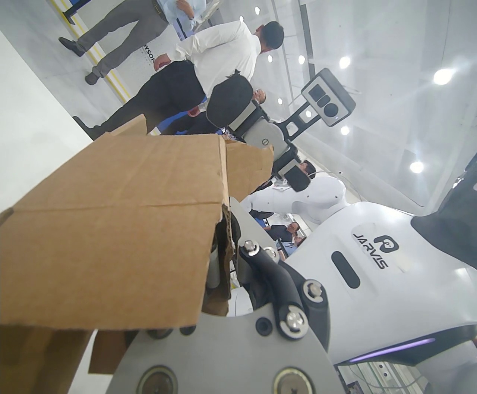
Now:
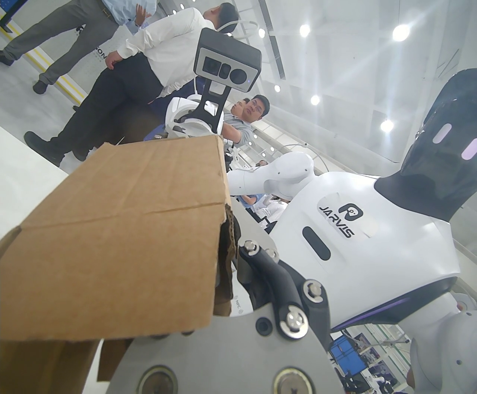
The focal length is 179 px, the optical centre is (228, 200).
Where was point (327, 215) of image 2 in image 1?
[361, 243]
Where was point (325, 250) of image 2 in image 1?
[354, 278]
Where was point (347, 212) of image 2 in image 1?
[383, 243]
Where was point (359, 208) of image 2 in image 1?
[395, 242]
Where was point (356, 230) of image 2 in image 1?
[390, 263]
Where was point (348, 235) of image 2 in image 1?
[382, 266]
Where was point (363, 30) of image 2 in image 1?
[404, 69]
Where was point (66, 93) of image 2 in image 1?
[113, 88]
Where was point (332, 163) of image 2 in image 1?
[354, 196]
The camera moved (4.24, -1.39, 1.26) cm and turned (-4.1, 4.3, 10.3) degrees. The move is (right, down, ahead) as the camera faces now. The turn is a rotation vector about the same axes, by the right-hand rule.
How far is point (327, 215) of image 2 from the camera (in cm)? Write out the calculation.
In image 1: (361, 243)
Lens distortion: too large to triangulate
Depth by eye ≈ 30.3 cm
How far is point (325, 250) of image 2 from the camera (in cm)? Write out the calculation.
In image 1: (354, 278)
Lens distortion: too large to triangulate
Depth by eye ≈ 29.6 cm
